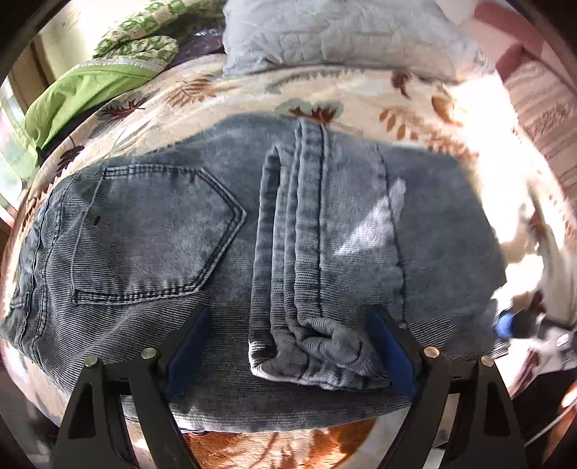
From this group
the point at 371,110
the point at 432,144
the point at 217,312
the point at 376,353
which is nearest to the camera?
the point at 376,353

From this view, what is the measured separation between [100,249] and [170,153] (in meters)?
0.098

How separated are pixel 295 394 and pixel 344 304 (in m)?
0.053

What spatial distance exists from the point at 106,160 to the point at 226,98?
20.6cm

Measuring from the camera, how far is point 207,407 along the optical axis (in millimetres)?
79

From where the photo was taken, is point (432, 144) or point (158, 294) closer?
point (158, 294)

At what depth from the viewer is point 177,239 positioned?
0.132 m

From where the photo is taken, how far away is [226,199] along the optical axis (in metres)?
0.146

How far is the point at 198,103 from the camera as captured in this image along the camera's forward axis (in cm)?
26.4

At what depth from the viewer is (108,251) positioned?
11.4 centimetres

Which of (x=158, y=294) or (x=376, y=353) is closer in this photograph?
(x=376, y=353)

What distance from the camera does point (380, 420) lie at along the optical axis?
3.74 inches

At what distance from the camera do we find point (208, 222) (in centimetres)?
13.8

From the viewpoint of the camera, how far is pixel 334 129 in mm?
214

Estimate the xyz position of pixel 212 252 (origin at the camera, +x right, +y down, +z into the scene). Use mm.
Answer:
(-46, 3, 130)

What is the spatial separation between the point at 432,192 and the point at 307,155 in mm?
109

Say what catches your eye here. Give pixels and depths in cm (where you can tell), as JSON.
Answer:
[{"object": "grey quilted pillow", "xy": [343, 36]}, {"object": "pants", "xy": [231, 231], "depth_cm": 13.7}, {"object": "leaf-patterned blanket", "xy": [325, 94], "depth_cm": 26.3}]

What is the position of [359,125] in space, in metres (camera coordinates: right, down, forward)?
(0.084, -0.143, 0.221)
